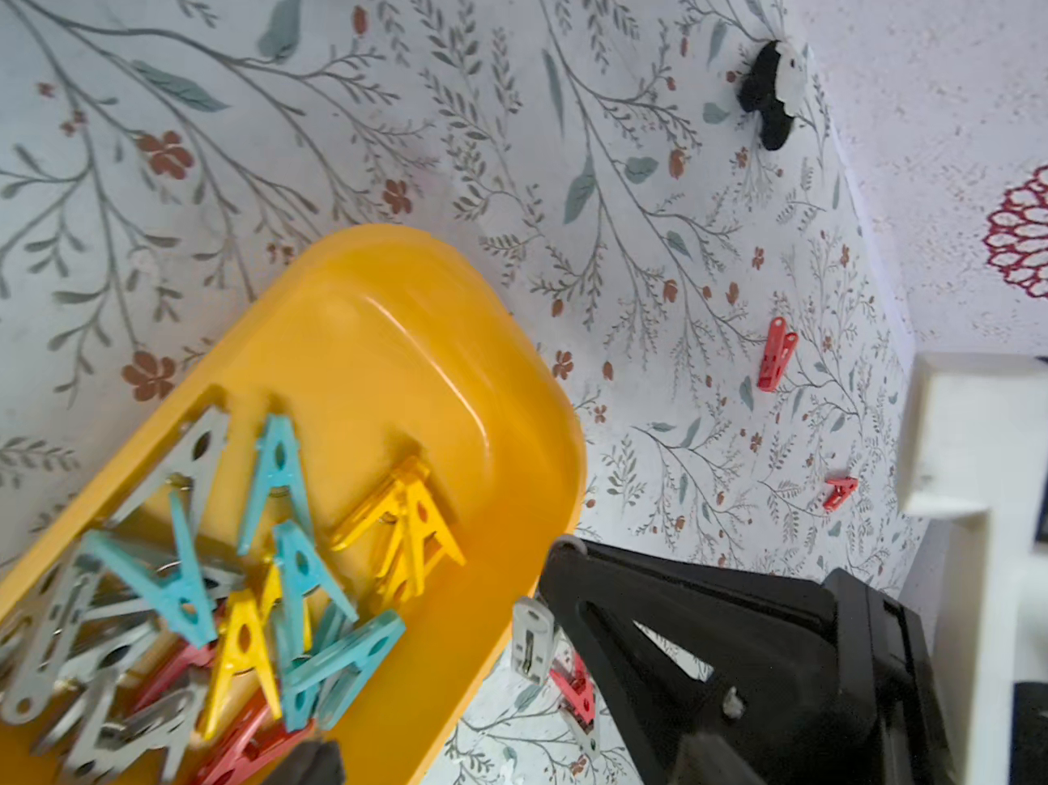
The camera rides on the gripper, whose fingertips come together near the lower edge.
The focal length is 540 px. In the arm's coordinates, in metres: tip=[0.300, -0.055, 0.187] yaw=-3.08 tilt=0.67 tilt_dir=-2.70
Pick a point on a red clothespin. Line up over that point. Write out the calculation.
Red clothespin: pixel (779, 341)
Where the gripper would land: (276, 506)
Error right in the picture ≈ 0.405 m
Error up in the picture ≈ 0.056 m
Picture right, in the arm's axes = (cos(yaw), sin(yaw)) = (cos(-3.08), sin(-3.08)) = (-0.998, -0.062)
Picture up, in the arm's axes = (-sin(yaw), cos(yaw)) = (0.062, -0.998)
Move = error right × picture right + error up × picture up = 0.405 × (-0.998, -0.062) + 0.056 × (0.062, -0.998) = (-0.401, -0.081) m
Target = tip + move = (0.300, -0.055) + (-0.401, -0.081) = (-0.101, -0.136) m
Distance to move = √((-0.401)² + (-0.081)²) = 0.409 m
Lined up to begin with (within 0.02 m)? 0.409 ≥ 0.02, so no
